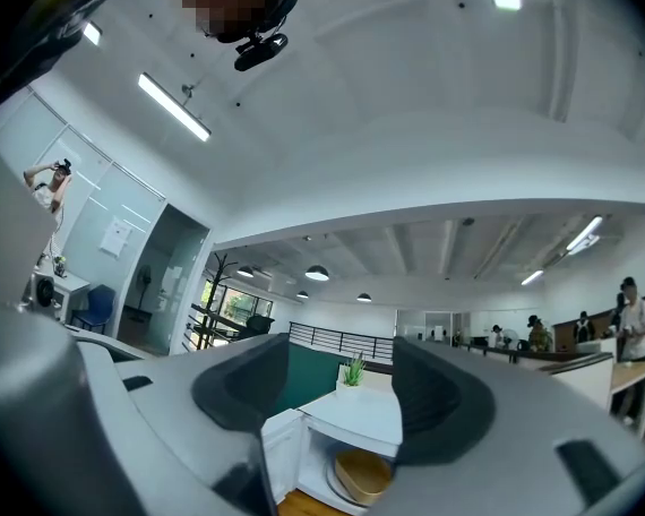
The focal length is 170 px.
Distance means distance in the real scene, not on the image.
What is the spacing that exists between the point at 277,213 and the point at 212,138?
2.118 m

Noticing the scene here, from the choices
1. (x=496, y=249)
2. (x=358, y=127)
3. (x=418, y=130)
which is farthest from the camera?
(x=496, y=249)

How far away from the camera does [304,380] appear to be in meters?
1.063

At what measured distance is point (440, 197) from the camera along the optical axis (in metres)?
1.133

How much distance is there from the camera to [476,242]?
3.397m

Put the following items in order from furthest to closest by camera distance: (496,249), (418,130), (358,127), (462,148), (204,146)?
1. (496,249)
2. (204,146)
3. (358,127)
4. (418,130)
5. (462,148)

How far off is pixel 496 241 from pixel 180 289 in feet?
22.799

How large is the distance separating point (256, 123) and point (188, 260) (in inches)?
104.96

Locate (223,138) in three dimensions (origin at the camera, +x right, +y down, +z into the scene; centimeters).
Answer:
(-180.9, -211.3, 249.5)

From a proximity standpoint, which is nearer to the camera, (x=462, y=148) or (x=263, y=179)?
(x=462, y=148)

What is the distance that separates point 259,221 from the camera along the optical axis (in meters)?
2.432

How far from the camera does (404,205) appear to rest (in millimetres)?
1284

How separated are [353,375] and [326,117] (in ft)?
9.306

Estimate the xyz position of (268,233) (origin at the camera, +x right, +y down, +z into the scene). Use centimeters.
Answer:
(-71.0, -31.9, 221.0)

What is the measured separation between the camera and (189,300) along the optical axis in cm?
255.6

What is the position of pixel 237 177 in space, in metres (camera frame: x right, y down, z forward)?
(-1.838, -1.706, 3.283)

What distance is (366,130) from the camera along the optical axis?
79.38 inches

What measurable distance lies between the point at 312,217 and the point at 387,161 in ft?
3.332

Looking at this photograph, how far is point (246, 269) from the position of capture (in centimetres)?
525.5

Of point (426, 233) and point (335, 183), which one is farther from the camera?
point (426, 233)

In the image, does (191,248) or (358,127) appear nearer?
(358,127)

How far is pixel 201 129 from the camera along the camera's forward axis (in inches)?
61.11

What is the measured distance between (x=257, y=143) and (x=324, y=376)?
3402mm
